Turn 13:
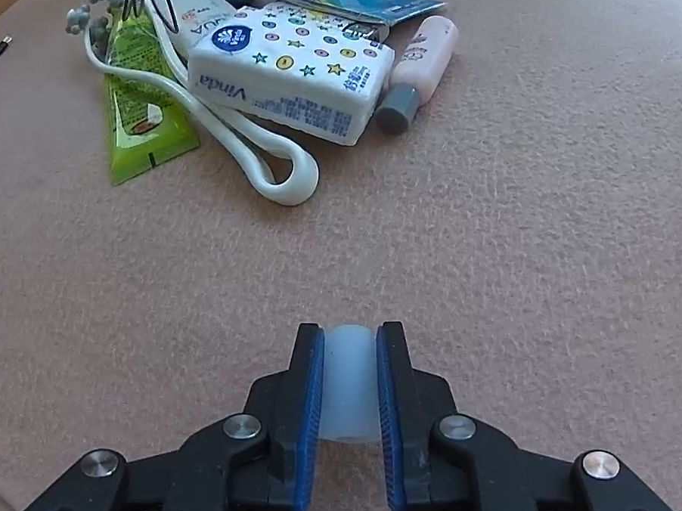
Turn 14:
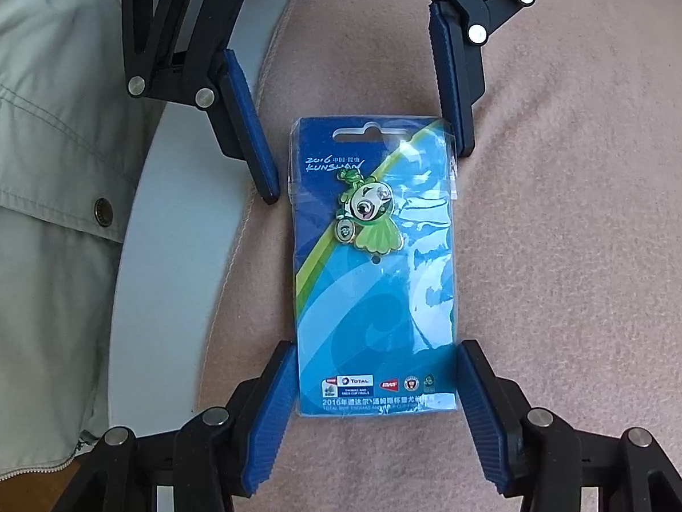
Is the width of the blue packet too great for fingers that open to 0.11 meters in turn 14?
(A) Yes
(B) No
(B)
